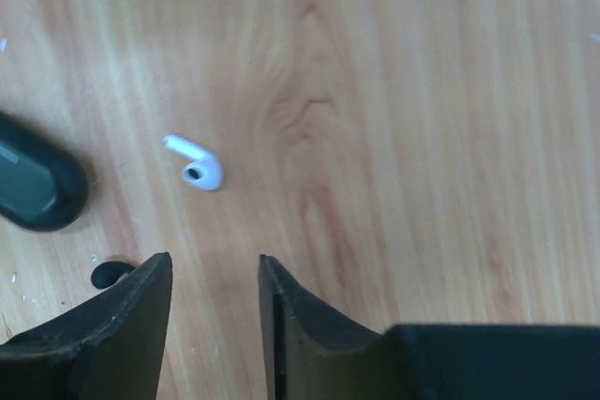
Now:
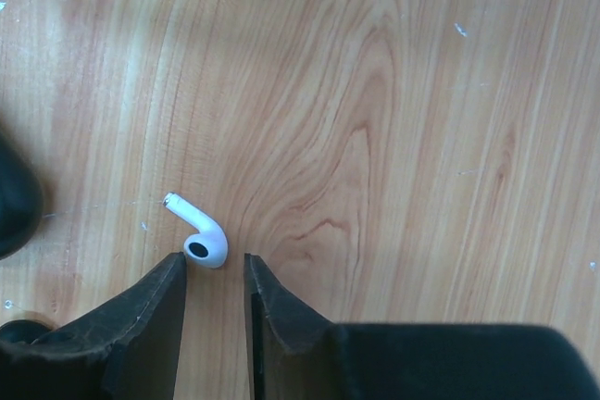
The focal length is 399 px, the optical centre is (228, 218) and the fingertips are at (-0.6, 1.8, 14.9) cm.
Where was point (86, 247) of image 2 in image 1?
[131, 195]
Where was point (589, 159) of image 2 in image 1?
out of view
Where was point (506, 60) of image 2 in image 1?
out of view
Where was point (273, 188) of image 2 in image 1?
[252, 92]
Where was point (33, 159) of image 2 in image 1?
[68, 146]
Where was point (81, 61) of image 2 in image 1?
[72, 59]
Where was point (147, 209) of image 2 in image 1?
[163, 149]
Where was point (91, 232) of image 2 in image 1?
[130, 183]
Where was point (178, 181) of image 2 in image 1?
[176, 119]
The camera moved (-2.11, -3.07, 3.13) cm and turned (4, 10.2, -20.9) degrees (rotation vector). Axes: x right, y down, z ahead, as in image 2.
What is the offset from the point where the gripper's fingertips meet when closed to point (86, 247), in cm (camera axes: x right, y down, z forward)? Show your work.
In image 1: (131, 195)
Lens distortion: small
Without the rotation = (131, 195) rotated by (-4, -10.2, 20.9) degrees = (64, 174)
Parallax in y = 174 − 247 = -73 px
Pixels from centre = 174 − 218 = -44 px
Depth = (focal length × move down − pixels from centre × move ahead) ÷ parallax = (399 × (-3.07) − (-44) × 3.13) ÷ (-73) = (-1224.93 − (-137.72)) ÷ (-73) = -1087.21 ÷ (-73) = 14.9 cm
Right of the camera = (x − centre x) × depth ÷ focal length = (86 − 228) × 14.9 ÷ 399 = -5.3 cm
Down from the camera = (y − centre y) × depth ÷ focal length = (247 − 218) × 14.9 ÷ 399 = 1.1 cm
Offset = (right, down, depth) − fingertips = (-5.3, 1.1, 14.9) − (-0.6, 1.8, 14.9) = (-4.7, -0.7, 0.0) cm
Between the fingers? maybe
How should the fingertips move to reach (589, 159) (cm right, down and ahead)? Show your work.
In image 1: out of view, so can't triangulate
Depth ≈ 17.8 cm
Right of the camera ≈ 16.3 cm
Down from the camera ≈ -2.7 cm
Offset = (right, down, depth) − fingertips = (16.3, -2.7, 17.8) − (-0.6, 1.8, 14.9) = (16.9, -4.5, 2.9) cm
Between the fingers? no
